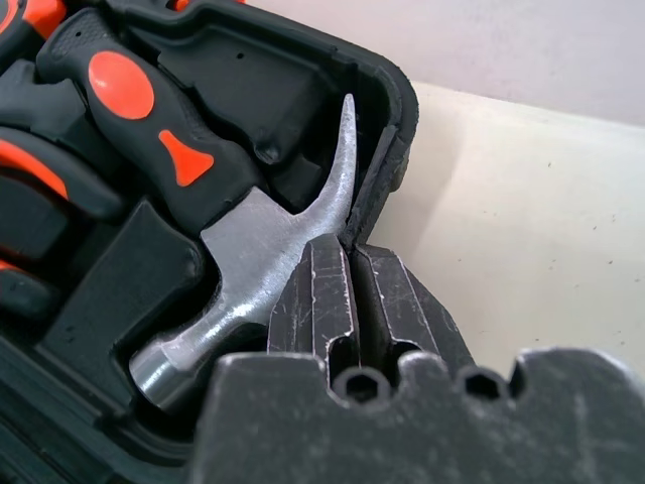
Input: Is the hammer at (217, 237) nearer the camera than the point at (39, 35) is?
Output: yes
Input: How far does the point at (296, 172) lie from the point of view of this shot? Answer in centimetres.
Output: 12.3
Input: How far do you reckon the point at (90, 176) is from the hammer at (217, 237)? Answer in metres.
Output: 0.056
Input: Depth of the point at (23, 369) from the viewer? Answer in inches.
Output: 4.5
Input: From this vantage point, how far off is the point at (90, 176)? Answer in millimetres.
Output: 137
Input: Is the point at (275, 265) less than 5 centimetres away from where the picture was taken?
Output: no
